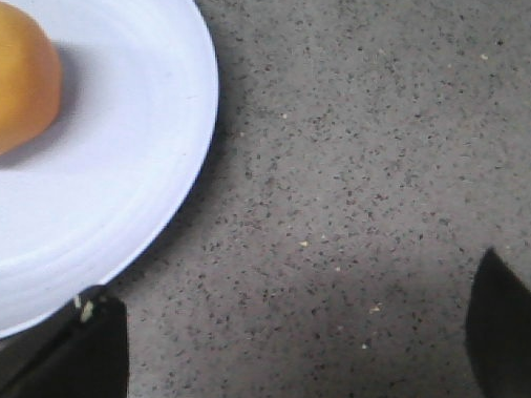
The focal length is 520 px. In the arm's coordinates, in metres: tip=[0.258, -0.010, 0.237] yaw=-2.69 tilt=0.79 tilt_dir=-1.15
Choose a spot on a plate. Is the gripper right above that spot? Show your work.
Plate: pixel (51, 215)
Spot straight below the gripper: (288, 367)
Offset right in the picture ≈ -0.114 m
Offset up in the picture ≈ 0.071 m
Picture right, in the arm's axes = (cos(yaw), sin(yaw)) = (cos(-2.69), sin(-2.69)) = (-0.900, -0.436)
Picture up, in the arm's axes = (-sin(yaw), cos(yaw)) = (0.436, -0.900)
Move = offset right × picture right + offset up × picture up = -0.114 × (-0.900, -0.436) + 0.071 × (0.436, -0.900) = (0.134, -0.014) m
Goal = tip + move = (0.258, -0.010) + (0.134, -0.014) = (0.392, -0.024) m
Distance to move = √(0.134² + (-0.014)²) = 0.135 m
Lined up (within 0.02 m)? 0.135 ≥ 0.02, so no
